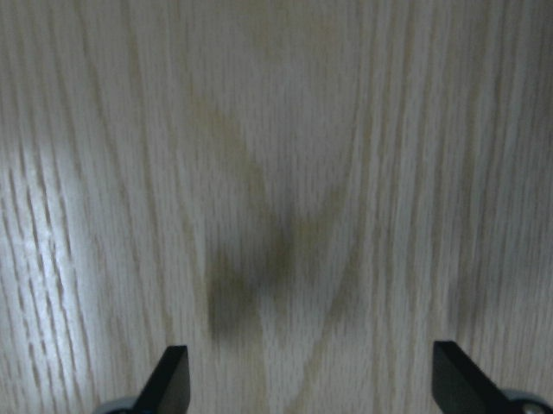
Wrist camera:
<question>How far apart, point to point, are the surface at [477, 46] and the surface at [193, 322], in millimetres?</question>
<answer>169mm</answer>
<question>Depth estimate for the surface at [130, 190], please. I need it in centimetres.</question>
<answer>16.7cm</answer>
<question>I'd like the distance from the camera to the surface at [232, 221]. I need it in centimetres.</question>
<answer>17.3cm</answer>
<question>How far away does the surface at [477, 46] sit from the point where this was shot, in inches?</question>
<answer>6.4in</answer>
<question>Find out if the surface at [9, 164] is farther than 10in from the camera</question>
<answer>nope</answer>
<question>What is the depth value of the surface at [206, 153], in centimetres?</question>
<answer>16.6cm</answer>
